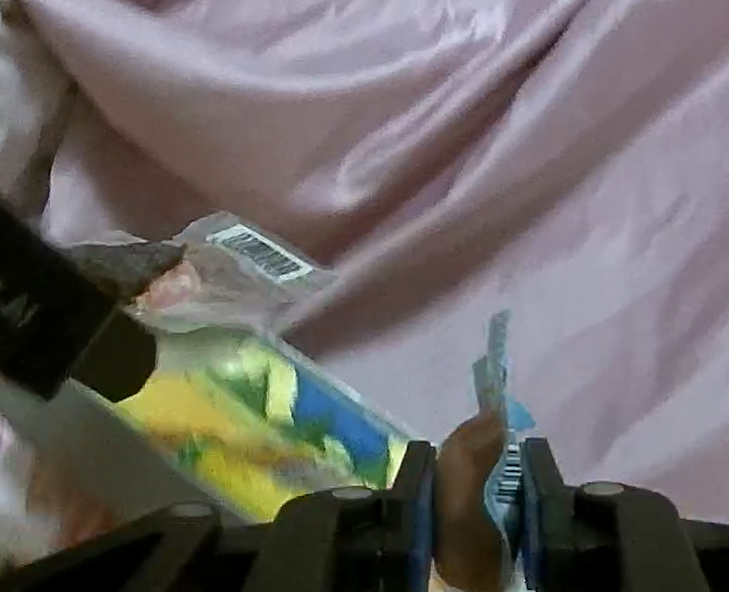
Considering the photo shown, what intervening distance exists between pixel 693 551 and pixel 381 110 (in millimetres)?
428

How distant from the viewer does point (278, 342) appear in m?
0.494

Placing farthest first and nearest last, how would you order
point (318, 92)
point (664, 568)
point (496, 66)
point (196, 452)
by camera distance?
1. point (496, 66)
2. point (318, 92)
3. point (196, 452)
4. point (664, 568)

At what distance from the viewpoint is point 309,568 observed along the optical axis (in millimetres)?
78

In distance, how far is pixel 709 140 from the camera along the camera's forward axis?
56.7cm

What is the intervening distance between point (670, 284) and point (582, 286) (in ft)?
0.228

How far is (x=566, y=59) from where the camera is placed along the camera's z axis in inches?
18.85

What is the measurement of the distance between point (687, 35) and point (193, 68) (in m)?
0.376

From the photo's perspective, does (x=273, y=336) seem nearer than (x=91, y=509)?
No

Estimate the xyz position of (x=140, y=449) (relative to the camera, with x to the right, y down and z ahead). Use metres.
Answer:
(-0.076, 0.051, 0.238)

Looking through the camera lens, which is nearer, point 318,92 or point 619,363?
point 318,92

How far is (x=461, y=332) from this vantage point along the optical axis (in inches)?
22.84

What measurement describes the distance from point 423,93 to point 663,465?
12.55 inches

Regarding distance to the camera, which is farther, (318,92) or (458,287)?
(458,287)

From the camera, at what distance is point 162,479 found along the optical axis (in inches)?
9.26

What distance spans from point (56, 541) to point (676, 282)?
18.33 inches

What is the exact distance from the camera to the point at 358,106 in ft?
1.517

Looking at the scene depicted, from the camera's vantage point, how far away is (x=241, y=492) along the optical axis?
0.254 m

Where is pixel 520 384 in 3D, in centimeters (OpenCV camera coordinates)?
(11.8, 6.8, 55.8)

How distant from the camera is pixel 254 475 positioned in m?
0.273

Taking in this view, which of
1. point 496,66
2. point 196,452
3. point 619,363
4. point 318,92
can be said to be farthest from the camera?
point 619,363

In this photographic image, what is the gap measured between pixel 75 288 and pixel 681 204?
562 millimetres

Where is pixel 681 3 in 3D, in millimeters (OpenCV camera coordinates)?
(230, -219, 486)
